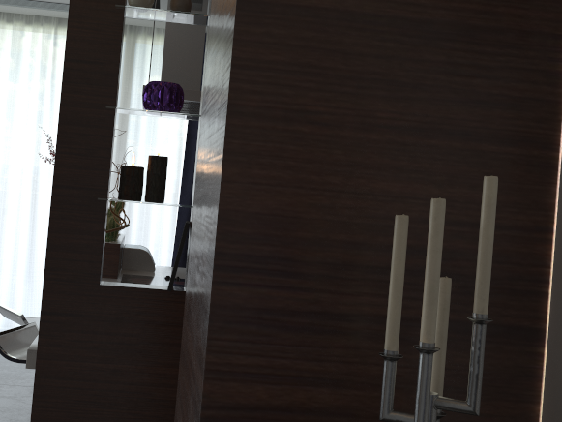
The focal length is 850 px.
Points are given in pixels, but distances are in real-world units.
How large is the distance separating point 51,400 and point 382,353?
2025 millimetres

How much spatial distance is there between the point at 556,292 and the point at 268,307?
37cm

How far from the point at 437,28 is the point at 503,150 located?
0.18 meters

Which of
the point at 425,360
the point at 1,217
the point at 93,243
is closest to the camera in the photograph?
the point at 425,360

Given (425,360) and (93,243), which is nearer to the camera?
(425,360)

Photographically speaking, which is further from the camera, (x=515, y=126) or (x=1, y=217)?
(x=1, y=217)

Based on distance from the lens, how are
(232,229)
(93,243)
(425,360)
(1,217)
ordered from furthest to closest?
1. (1,217)
2. (93,243)
3. (232,229)
4. (425,360)

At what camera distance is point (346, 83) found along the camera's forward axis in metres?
1.08

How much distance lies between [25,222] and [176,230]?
118cm

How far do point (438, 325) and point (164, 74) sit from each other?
14.7 feet

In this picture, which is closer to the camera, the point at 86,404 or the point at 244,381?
the point at 244,381

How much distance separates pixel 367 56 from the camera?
42.6 inches

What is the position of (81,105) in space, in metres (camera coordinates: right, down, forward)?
(-0.63, -0.34, 2.67)

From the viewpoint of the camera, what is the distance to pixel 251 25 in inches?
41.6

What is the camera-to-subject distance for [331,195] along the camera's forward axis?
42.5 inches

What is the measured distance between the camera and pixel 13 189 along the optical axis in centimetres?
654

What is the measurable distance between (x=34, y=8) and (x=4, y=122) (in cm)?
95

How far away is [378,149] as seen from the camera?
1.09 meters

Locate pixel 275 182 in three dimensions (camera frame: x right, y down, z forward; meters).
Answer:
(-0.01, -0.04, 1.07)

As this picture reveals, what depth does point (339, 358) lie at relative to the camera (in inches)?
42.8

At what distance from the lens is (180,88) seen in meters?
2.72

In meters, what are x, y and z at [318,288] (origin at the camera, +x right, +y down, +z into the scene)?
(0.05, 0.10, 1.08)

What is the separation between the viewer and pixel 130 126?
262 inches
